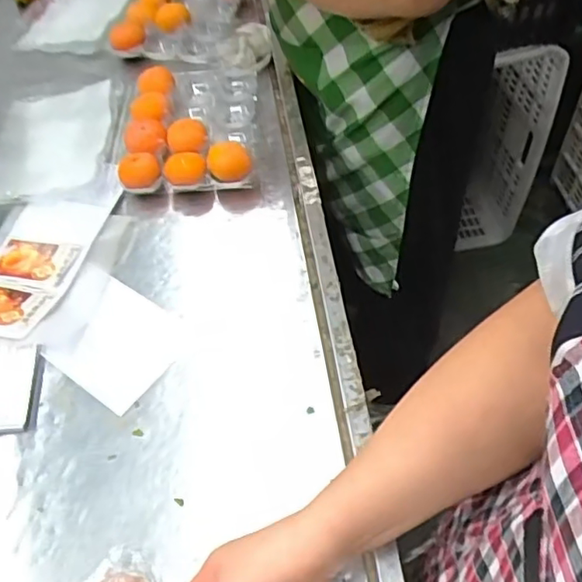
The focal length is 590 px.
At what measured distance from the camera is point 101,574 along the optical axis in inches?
17.81

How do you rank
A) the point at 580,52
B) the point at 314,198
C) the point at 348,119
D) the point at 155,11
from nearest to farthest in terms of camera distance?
1. the point at 314,198
2. the point at 348,119
3. the point at 155,11
4. the point at 580,52

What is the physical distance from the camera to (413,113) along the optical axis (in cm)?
68.9

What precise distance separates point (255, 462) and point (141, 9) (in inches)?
27.41

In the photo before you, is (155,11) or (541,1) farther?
(541,1)

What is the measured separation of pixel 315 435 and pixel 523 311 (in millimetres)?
225

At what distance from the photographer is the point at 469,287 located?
1.684 m

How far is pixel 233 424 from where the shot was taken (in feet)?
1.765

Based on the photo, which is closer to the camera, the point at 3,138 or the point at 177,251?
the point at 177,251

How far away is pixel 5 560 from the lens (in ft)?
1.622

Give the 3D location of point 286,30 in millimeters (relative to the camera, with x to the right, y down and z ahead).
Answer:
(-5, -323, 731)

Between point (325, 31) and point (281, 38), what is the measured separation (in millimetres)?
103

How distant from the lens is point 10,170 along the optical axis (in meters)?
0.746

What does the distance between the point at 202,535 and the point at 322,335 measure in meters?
0.211

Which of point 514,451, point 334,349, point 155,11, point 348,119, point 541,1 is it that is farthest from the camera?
point 541,1

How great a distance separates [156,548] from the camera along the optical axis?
0.480 meters

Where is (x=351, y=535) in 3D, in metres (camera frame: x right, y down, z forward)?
(0.039, 0.159, 0.382)

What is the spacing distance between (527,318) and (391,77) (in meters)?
0.389

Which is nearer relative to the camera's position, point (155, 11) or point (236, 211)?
point (236, 211)

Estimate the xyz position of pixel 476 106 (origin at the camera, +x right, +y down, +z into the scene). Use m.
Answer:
(0.282, -0.280, 0.896)

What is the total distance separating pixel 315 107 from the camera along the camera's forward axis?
0.762 m

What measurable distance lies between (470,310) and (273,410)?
4.049ft

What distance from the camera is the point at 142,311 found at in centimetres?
61.9
